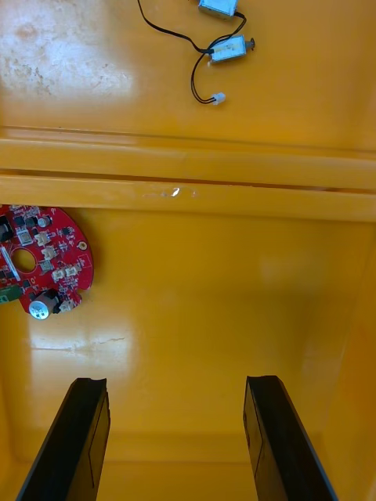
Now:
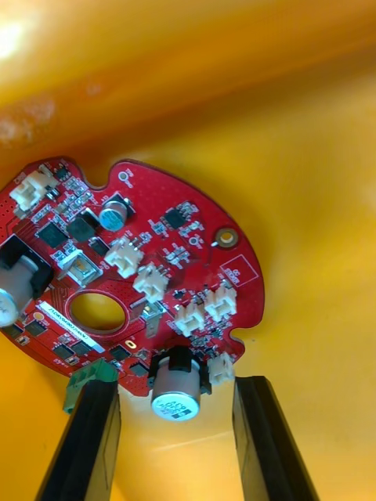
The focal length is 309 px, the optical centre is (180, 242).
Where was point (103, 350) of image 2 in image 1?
[19, 279]
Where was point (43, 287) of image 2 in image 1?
[6, 239]
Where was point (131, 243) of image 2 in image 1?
[47, 234]
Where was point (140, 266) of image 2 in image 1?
[47, 245]
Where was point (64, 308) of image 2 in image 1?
[11, 252]
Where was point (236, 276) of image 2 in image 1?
[83, 263]
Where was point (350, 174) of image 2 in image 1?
[142, 238]
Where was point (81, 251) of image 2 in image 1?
[27, 230]
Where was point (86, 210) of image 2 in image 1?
[35, 216]
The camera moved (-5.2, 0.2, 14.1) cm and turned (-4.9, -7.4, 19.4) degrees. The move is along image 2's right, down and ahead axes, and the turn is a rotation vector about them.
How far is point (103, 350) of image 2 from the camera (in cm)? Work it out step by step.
Match in image 1: (19, 279)
Lens distortion: small
With the camera's turn undone = (19, 279) rotated by (4.9, 7.4, -19.4) degrees = (83, 293)
Shift in y = 293 - 350 = -57 px
Pixels from centre = 293 - 242 = 51 px
Depth = (focal length * move down - pixels from centre * move ahead) / shift = (309 * 0.2 - 51 * 14.1) / (-57) = (61.8 - 719.1) / (-57) = -657.3 / (-57) = 11.5 cm
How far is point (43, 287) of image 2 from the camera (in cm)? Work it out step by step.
Match in image 1: (6, 239)
Lens distortion: small
With the camera's turn undone = (6, 239) rotated by (4.9, 7.4, -19.4) degrees = (59, 262)
Shift in y = 262 - 287 = -25 px
Pixels from centre = 262 - 242 = 20 px
Depth = (focal length * move down - pixels from centre * move ahead) / shift = (309 * 0.2 - 20 * 14.1) / (-25) = (61.8 - 282) / (-25) = -220.2 / (-25) = 8.8 cm
